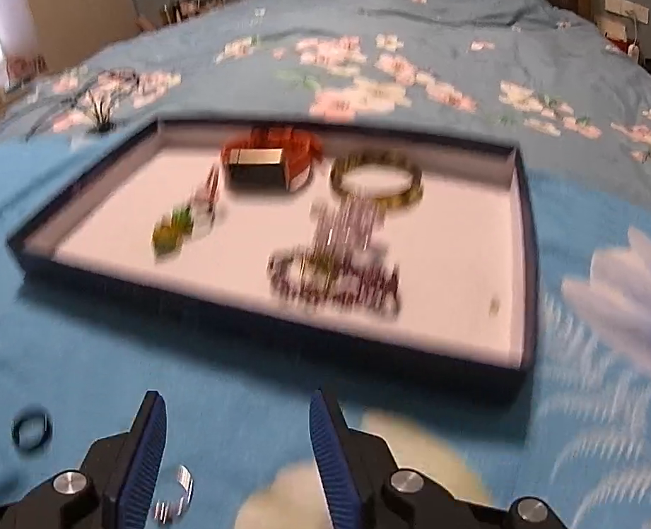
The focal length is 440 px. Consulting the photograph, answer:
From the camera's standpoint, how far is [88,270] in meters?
0.199

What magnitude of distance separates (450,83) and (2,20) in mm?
2601

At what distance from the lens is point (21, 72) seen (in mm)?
1920

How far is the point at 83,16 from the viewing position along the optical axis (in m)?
2.058

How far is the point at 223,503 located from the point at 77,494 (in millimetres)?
91

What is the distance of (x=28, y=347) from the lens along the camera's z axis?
19.6 cm

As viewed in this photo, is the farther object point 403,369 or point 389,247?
point 389,247

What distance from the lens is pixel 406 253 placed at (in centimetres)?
24.1

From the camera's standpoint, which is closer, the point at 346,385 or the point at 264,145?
the point at 346,385

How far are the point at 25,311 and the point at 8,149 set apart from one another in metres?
0.348

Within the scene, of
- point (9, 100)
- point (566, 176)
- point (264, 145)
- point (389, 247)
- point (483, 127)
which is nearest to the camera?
point (389, 247)

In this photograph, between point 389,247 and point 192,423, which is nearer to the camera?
point 192,423

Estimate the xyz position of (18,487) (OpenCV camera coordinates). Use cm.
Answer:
(-12.9, 9.7, 13.5)

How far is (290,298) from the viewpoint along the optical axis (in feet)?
0.714

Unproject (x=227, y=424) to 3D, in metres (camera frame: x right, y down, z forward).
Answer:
(-0.039, 0.066, 0.166)

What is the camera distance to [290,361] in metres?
0.188

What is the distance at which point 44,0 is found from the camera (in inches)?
69.22

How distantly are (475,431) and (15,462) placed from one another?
202 mm

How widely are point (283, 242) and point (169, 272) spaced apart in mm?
68

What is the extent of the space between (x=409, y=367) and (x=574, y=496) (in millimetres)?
90

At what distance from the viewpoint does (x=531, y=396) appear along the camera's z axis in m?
0.169

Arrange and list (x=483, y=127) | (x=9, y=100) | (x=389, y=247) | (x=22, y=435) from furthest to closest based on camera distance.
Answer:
(x=9, y=100)
(x=483, y=127)
(x=389, y=247)
(x=22, y=435)

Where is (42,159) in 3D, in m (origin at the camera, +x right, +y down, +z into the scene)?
(-0.294, -0.120, 0.383)
